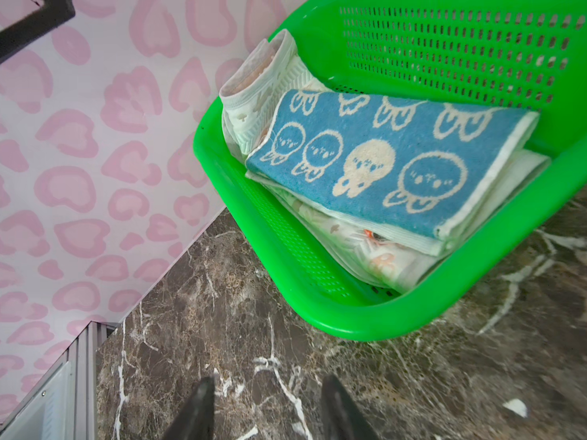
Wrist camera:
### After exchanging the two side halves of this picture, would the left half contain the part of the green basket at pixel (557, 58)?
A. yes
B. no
A. yes

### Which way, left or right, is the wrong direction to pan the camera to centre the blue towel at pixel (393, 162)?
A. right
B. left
B. left

